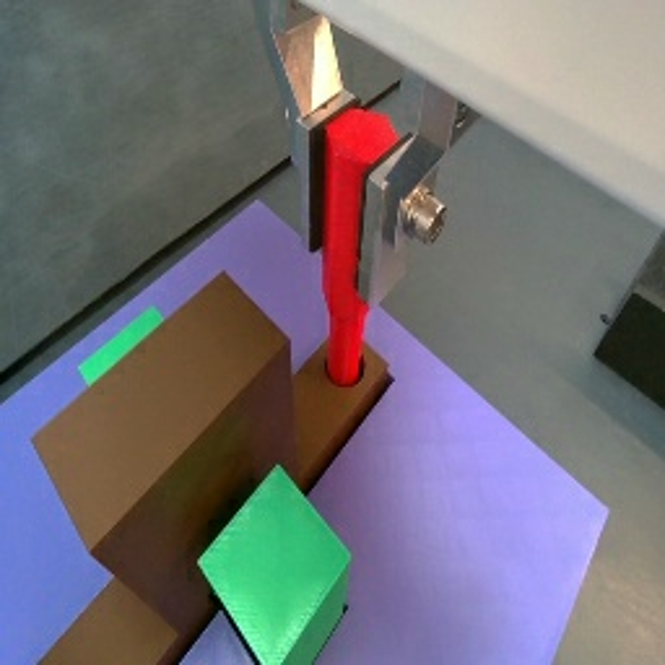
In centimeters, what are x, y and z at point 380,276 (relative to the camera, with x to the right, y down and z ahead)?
(1.9, -1.5, 13.6)

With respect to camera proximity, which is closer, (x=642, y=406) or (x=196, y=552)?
(x=196, y=552)

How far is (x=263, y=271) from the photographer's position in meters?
0.238

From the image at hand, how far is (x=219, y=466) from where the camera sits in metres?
0.112

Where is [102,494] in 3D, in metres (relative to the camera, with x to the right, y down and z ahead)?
(-0.050, 0.027, 0.091)

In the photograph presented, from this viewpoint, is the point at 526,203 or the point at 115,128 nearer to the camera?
the point at 115,128

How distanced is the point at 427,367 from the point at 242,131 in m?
0.236

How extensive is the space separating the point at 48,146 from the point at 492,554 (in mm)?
322

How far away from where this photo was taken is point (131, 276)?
1.022ft

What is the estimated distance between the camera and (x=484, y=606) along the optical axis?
154 mm

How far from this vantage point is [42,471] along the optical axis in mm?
178

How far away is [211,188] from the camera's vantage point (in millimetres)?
335

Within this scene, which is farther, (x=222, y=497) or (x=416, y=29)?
(x=222, y=497)

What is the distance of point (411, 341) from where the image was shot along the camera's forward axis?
214 millimetres

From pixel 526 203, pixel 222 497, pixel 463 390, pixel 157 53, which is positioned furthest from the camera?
pixel 526 203

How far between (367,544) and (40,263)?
25.6 centimetres

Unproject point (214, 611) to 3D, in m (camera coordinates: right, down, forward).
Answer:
(-0.042, 0.080, 0.155)

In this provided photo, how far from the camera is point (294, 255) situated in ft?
0.801

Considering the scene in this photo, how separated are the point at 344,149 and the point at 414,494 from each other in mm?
112

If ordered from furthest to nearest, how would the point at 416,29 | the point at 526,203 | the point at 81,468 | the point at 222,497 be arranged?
1. the point at 526,203
2. the point at 222,497
3. the point at 81,468
4. the point at 416,29

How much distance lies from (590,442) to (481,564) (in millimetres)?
132

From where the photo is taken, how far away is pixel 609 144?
5.7cm

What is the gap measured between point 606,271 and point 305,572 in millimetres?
319
